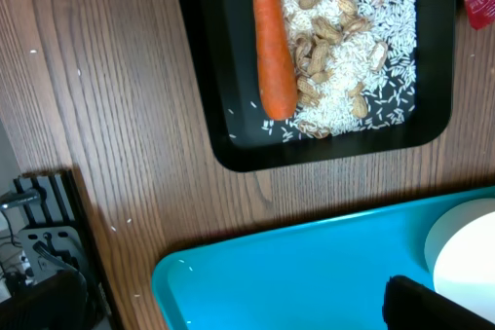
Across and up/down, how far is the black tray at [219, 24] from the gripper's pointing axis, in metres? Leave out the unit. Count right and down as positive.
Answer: (-0.013, -0.070)
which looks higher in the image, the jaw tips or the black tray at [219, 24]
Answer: the black tray at [219, 24]
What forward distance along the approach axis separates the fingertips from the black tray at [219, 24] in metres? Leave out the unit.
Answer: 0.224
